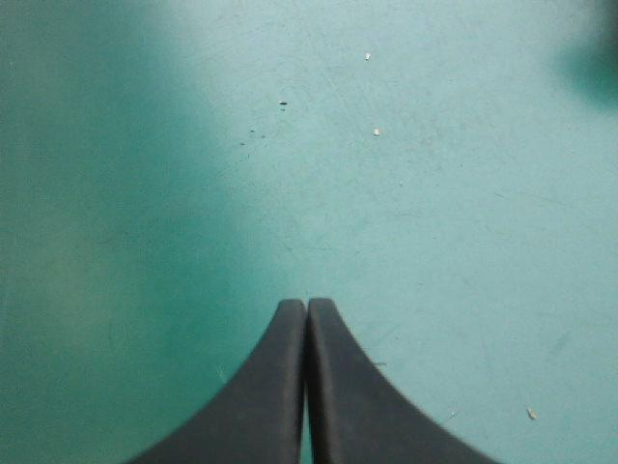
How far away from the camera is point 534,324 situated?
0.856 feet

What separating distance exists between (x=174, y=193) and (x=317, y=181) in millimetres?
96

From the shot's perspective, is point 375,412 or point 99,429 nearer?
point 375,412

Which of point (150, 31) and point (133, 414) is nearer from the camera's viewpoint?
point (133, 414)

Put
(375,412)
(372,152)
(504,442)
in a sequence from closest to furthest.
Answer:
(375,412)
(504,442)
(372,152)

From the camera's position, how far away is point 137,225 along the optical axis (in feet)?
1.02

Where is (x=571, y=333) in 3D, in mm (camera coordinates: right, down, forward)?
(142, 67, 257)

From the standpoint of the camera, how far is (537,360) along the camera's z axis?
0.827 feet

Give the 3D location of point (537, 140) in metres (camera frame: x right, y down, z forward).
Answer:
(0.153, -0.044, 0.317)

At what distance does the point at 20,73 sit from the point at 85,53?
0.170 ft

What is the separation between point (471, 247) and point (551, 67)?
15.9 centimetres

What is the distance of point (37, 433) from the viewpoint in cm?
25.5

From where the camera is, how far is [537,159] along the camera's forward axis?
1.019 ft

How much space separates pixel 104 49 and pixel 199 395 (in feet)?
0.93

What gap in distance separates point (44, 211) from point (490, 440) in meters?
0.30

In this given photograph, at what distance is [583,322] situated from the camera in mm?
259

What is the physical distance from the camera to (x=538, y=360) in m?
0.25

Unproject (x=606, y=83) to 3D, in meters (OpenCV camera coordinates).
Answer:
(0.209, -0.086, 0.334)

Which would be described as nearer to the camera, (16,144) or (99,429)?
(99,429)

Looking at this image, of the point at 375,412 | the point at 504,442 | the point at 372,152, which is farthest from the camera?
the point at 372,152

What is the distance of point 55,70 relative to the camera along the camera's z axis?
381 mm

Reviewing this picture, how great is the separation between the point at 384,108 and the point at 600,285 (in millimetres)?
173

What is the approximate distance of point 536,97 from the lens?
0.33 metres
